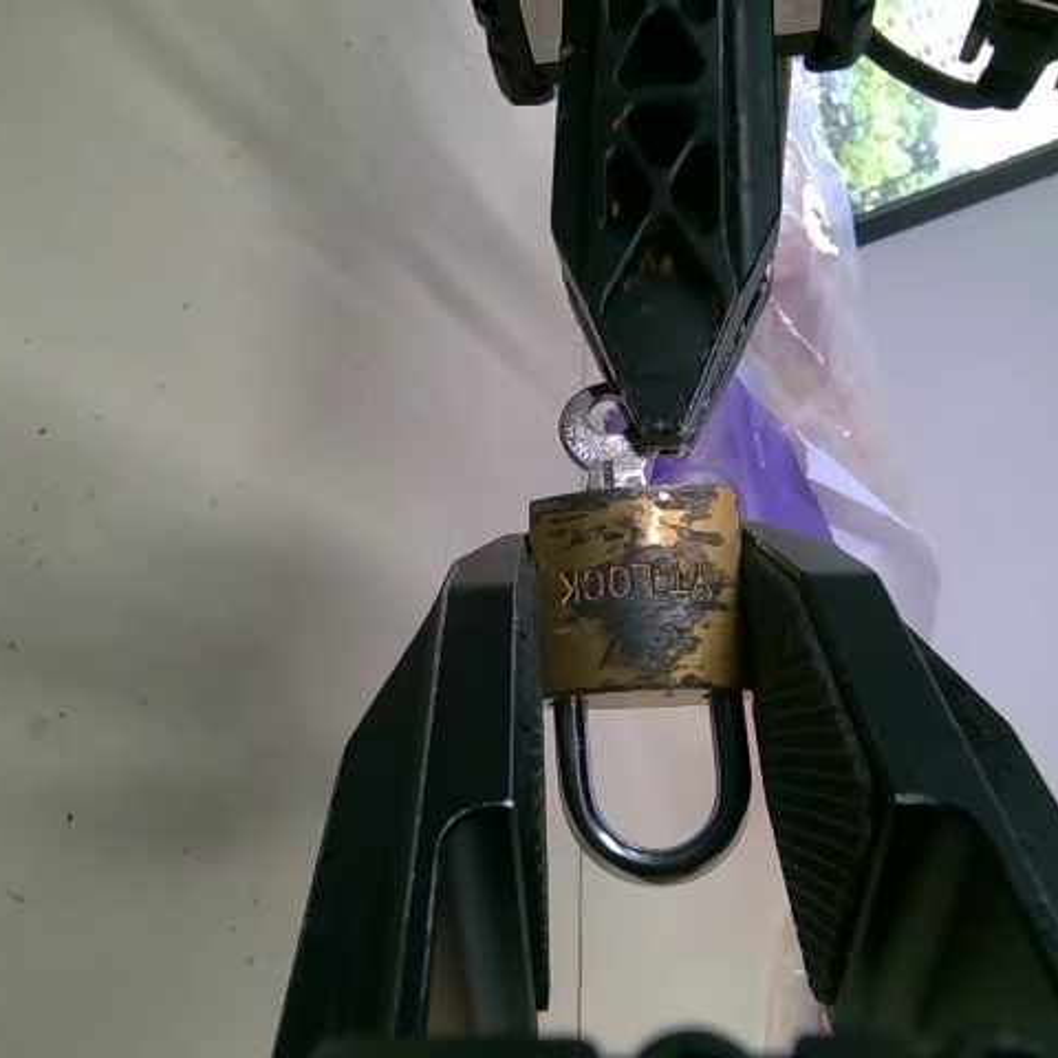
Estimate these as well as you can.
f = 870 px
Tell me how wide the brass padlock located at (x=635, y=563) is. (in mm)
Maybe 21 millimetres.
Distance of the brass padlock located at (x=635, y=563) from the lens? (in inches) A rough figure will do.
The brass padlock located at (x=635, y=563) sits about 4 inches away.
